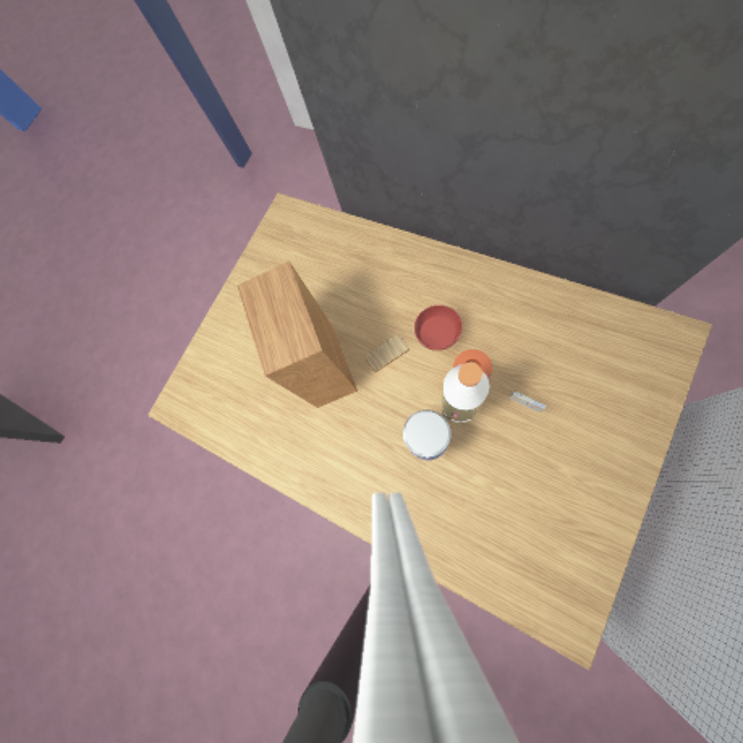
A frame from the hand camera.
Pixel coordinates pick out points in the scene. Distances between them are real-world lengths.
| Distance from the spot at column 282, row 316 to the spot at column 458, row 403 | 0.282 m |
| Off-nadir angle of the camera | 20° |
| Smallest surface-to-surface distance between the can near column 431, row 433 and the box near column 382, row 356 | 0.127 m |
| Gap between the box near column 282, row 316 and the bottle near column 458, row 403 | 0.164 m |
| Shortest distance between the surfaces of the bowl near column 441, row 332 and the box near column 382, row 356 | 0.023 m |
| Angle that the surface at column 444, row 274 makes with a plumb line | 90° |
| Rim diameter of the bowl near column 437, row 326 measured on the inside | 0.086 m |
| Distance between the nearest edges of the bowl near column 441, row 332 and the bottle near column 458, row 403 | 0.071 m |
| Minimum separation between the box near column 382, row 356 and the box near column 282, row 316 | 0.038 m |
